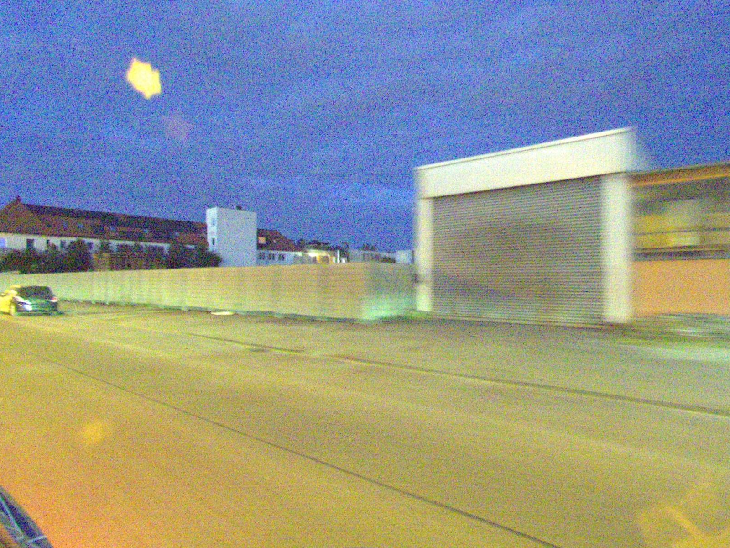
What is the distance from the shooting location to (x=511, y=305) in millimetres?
14934

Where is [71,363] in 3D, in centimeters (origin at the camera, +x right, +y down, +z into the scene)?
(-589, 175, 911)

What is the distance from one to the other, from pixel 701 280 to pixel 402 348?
25.9 feet

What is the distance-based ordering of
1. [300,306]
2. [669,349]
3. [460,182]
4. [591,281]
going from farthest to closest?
1. [300,306]
2. [460,182]
3. [591,281]
4. [669,349]

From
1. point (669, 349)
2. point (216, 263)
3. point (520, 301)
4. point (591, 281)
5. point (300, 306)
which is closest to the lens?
point (669, 349)

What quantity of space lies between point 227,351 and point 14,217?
217 feet

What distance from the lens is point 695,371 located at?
7.78 meters

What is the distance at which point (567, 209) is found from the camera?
13.9 m

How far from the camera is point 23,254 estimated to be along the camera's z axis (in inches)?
2352

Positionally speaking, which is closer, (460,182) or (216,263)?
(460,182)

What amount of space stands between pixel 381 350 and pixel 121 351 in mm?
6373

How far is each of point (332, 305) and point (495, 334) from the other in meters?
5.77

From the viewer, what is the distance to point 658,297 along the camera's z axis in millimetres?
12346

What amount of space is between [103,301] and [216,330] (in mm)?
18406

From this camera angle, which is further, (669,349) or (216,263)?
(216,263)

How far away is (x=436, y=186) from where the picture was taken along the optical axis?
16844 millimetres

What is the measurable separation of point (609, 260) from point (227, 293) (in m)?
15.2

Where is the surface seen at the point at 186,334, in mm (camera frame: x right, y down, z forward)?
(-5916, 1960, 15046)

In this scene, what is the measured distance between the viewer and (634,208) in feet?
42.0

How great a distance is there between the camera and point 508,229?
1508 cm

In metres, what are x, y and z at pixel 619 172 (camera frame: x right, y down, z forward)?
(7.23, -2.80, 12.99)

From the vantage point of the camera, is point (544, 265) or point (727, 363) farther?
point (544, 265)

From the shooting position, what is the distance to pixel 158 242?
242 ft
